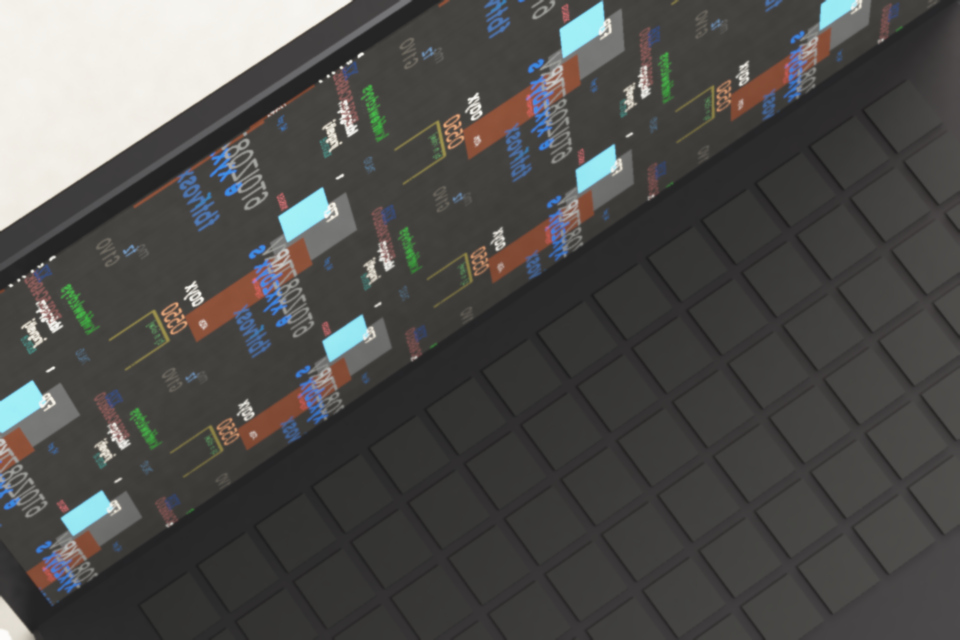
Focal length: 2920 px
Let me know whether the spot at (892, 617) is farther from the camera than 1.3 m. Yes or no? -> No
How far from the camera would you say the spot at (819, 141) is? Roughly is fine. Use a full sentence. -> The spot at (819, 141) is at a depth of 0.83 m.
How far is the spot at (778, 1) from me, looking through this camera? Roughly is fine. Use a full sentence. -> Seen from the camera, the spot at (778, 1) lies at a depth of 0.76 m.
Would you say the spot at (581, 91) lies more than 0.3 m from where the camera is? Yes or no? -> Yes
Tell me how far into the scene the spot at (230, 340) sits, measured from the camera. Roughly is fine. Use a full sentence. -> The spot at (230, 340) sits 0.72 m from the camera.
